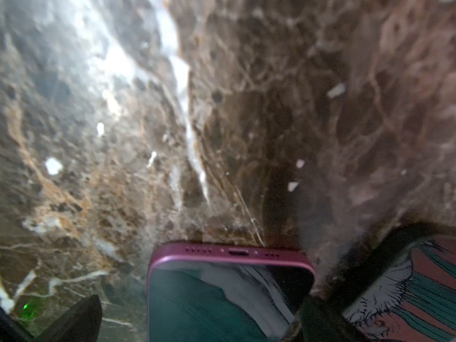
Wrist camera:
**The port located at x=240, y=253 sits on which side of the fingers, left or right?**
right

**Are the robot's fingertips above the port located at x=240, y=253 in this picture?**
no

